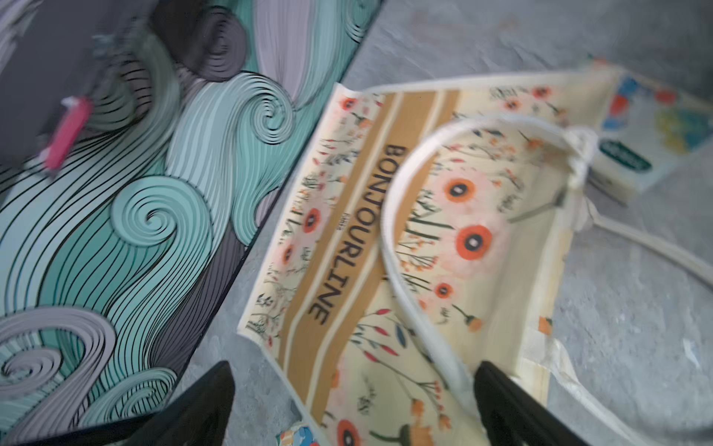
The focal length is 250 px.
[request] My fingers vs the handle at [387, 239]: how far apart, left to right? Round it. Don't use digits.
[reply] Four centimetres to the right
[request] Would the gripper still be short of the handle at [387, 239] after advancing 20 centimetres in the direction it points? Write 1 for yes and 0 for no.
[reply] 0
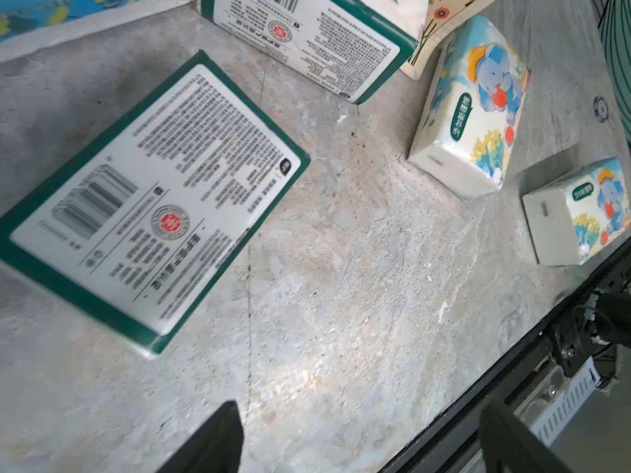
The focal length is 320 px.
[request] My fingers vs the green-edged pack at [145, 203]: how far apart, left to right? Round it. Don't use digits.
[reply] Eleven centimetres to the left
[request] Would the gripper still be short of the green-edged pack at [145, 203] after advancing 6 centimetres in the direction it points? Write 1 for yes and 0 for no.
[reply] 1
